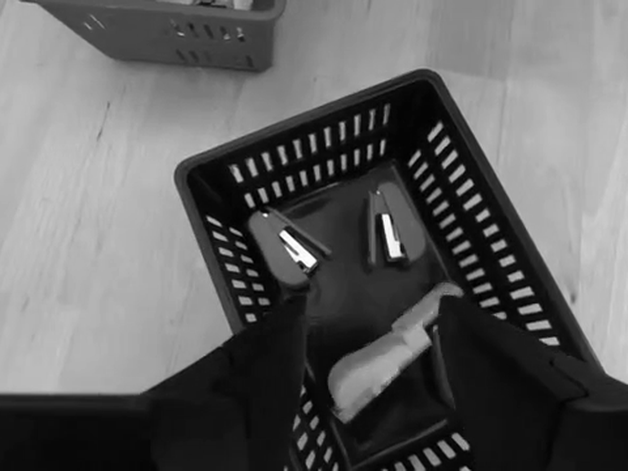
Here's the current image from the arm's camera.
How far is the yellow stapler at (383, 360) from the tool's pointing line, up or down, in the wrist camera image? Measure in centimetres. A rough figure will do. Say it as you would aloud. Six centimetres down
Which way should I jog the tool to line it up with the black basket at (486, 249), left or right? Right
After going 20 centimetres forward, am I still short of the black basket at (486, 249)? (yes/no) No
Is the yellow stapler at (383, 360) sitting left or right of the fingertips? Right
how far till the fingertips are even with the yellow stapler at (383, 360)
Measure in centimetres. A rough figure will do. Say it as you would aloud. Six centimetres
